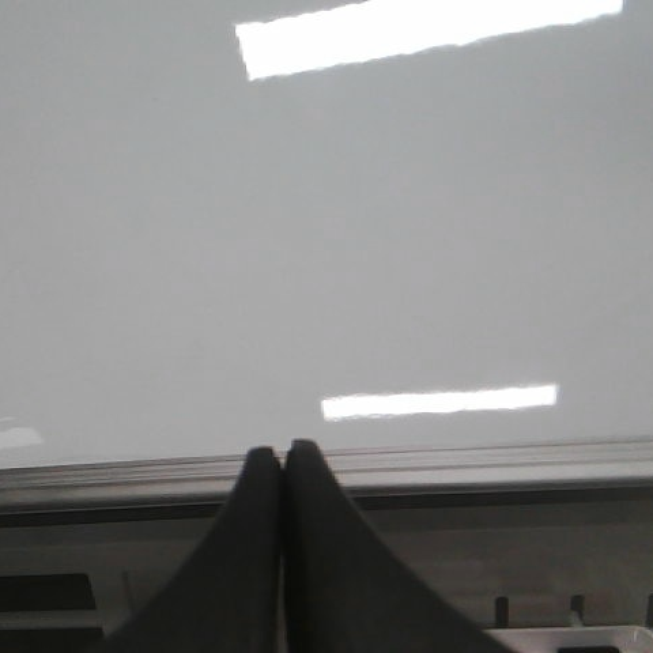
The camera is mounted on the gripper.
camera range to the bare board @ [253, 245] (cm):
33.2
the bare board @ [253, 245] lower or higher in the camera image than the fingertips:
higher
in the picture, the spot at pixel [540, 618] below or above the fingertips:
below
